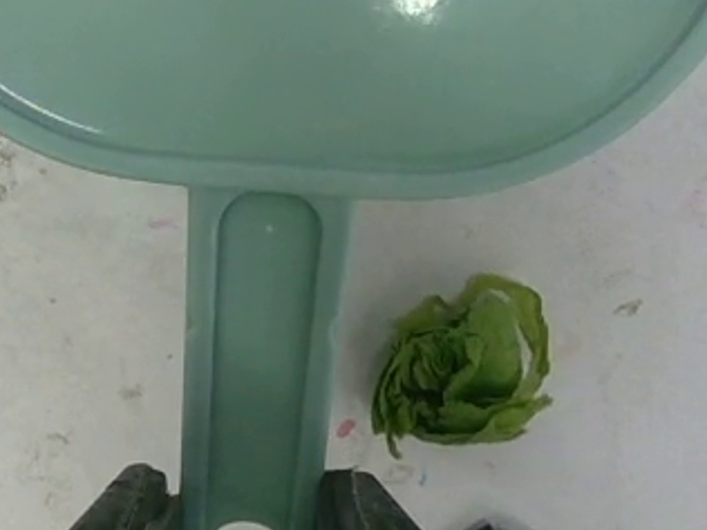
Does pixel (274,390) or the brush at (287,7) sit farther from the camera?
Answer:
Pixel (274,390).
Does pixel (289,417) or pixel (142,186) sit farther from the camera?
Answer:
Pixel (142,186).
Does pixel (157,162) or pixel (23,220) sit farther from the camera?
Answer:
Pixel (23,220).
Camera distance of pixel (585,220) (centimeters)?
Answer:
Maybe 23.2 centimeters.
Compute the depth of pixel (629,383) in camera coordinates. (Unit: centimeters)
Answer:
Looks like 25.1 centimeters.
